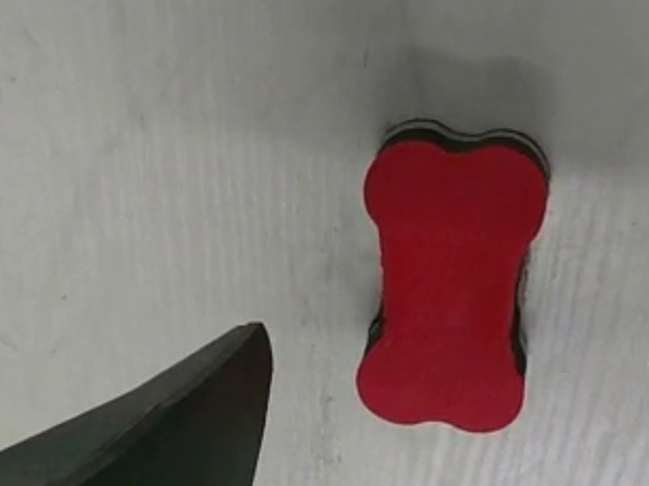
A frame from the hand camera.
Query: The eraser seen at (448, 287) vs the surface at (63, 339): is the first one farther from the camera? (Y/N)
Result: N
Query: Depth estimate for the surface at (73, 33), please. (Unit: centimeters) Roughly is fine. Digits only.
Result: 20
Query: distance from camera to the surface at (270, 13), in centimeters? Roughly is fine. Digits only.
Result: 19
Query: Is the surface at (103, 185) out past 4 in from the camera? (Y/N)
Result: Y
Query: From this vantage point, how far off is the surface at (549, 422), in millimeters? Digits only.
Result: 212
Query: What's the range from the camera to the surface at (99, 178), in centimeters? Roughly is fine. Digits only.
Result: 22
